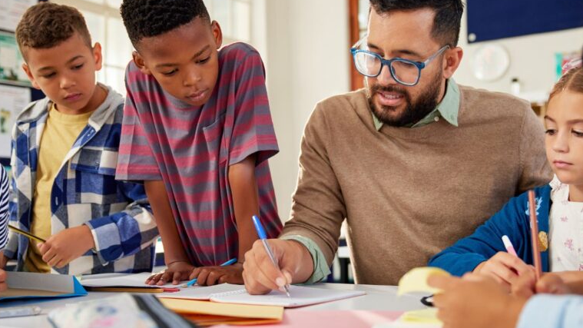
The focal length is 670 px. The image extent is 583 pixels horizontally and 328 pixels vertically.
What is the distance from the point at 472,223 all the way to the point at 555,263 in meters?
0.26

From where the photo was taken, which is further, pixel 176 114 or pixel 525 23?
pixel 525 23

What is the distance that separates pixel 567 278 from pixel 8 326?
2.69 feet

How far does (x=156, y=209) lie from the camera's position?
1.66 meters

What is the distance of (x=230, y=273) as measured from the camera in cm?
138

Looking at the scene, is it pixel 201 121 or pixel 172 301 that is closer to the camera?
pixel 172 301

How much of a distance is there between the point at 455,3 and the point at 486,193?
467 mm

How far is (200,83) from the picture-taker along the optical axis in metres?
1.47

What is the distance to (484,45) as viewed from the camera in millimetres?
5248

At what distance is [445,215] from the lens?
1558mm

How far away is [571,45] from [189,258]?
13.5ft

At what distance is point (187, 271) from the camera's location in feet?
4.96

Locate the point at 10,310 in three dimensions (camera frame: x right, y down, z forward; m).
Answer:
(-0.45, 0.23, 1.08)

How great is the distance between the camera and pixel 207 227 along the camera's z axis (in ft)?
5.33

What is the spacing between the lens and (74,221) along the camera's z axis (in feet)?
6.09

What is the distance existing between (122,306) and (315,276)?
76 cm

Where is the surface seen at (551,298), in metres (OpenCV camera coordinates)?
(0.25, 0.13, 0.63)

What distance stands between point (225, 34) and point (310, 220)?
177 inches

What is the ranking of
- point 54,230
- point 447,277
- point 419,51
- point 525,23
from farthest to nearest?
1. point 525,23
2. point 54,230
3. point 419,51
4. point 447,277

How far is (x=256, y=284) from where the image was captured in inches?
45.4

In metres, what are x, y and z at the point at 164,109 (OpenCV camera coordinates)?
(-0.31, -0.13, 1.64)

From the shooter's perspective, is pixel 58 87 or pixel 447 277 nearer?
pixel 447 277

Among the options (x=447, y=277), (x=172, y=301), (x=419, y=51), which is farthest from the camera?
(x=419, y=51)
